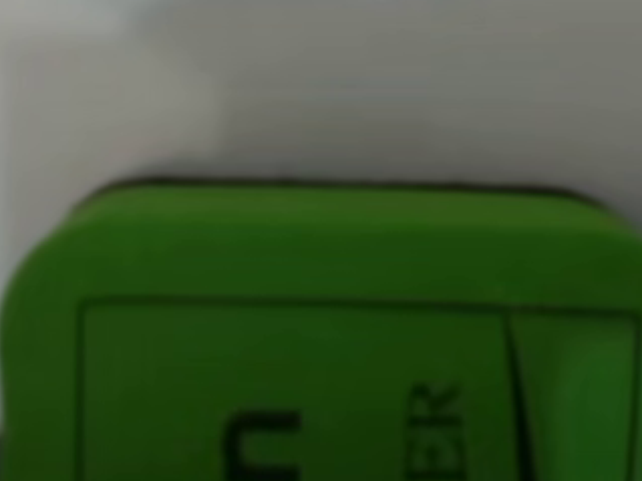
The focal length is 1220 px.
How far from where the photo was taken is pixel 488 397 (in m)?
0.095

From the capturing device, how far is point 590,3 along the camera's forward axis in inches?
4.10

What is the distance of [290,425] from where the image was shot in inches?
3.75

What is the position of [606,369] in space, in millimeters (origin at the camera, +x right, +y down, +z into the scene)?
(22, 10, 94)

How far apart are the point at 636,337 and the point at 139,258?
0.125 feet

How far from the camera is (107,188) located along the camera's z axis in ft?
0.368

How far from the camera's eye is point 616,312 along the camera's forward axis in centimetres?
9.4

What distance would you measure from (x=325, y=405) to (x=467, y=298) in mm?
14

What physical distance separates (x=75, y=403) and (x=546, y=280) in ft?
0.122

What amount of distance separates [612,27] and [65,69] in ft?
0.158

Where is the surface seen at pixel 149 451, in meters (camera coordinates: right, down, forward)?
(-0.013, 0.016, 0.096)

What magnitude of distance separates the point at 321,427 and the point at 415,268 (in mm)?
14

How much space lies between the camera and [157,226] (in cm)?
9.3

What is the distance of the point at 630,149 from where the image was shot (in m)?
0.108

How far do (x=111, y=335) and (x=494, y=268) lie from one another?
0.030 meters

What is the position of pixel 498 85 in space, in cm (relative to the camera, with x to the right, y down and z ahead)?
(1.5, -1.4, 10.7)

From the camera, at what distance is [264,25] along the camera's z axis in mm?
107

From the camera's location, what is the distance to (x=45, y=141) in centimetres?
11.1
